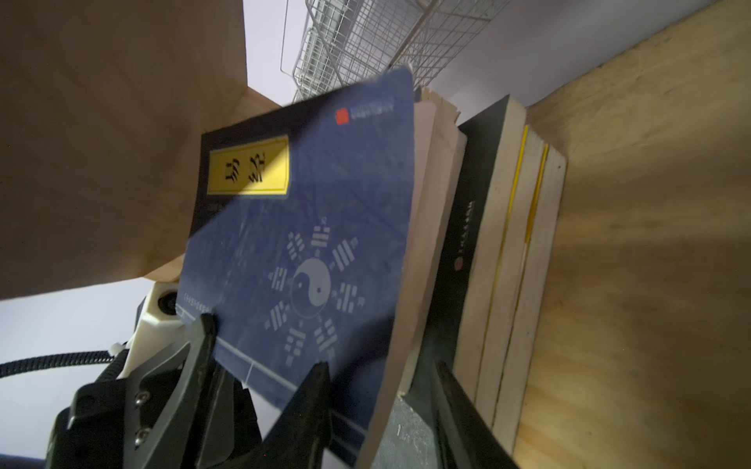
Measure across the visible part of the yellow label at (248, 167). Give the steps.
True span ≈ 2.7 cm
Endpoints: (248, 143), (248, 194)
Span in pixels = 194 - 143 = 51 px
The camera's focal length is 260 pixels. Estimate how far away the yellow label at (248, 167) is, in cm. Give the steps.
Distance = focal length × true span / span in pixels = 260 × 2.7 / 51 = 13.8 cm
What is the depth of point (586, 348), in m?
0.103
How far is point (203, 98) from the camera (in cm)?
19.2
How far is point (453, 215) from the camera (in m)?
0.134
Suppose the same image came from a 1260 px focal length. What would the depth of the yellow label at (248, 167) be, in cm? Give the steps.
Distance = focal length × true span / span in pixels = 1260 × 2.7 / 51 = 66.7 cm
